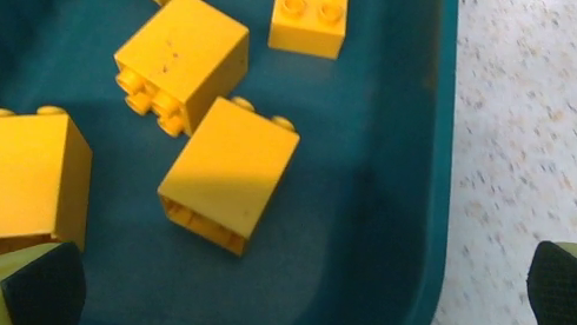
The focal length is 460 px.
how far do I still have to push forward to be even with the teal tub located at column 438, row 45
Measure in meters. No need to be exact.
0.07 m more.
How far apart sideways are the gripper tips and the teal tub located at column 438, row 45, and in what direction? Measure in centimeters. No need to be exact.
From here, 4 cm to the right.
